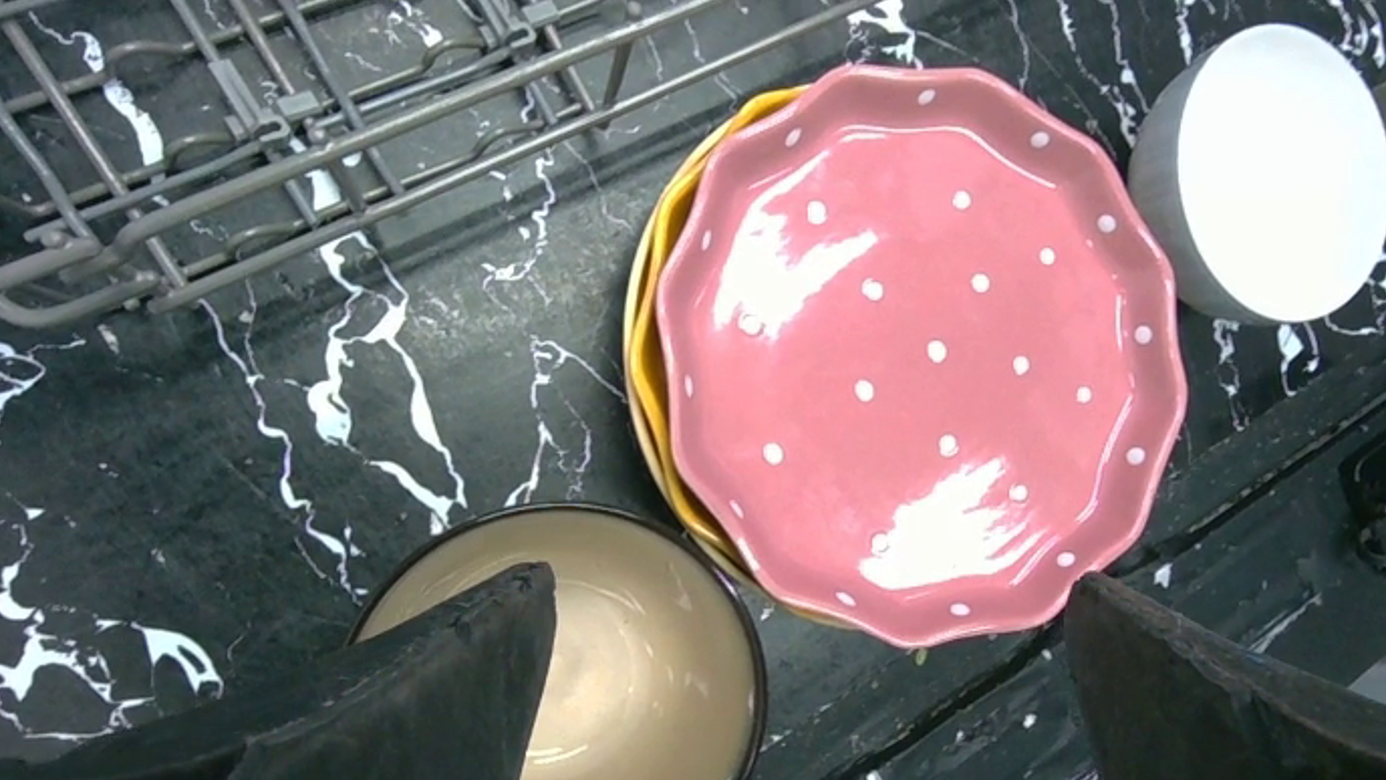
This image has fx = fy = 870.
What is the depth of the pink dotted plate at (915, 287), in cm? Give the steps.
Actual size ≈ 19.1 cm
Edges: (890, 68), (953, 637)
Size in the image = √((953 − 890)² + (637 − 68)²) = 572 px
Depth = focal length × actual size / size in the image = 870 × 19.1 / 572 = 29.1 cm
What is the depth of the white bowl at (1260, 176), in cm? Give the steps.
Actual size ≈ 11.5 cm
Edges: (1207, 53), (1331, 311)
Size in the image = √((1331 − 1207)² + (311 − 53)²) = 286 px
Depth = focal length × actual size / size in the image = 870 × 11.5 / 286 = 35.0 cm
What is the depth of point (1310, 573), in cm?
44.8
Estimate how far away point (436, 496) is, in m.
0.297
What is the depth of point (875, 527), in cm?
30.0
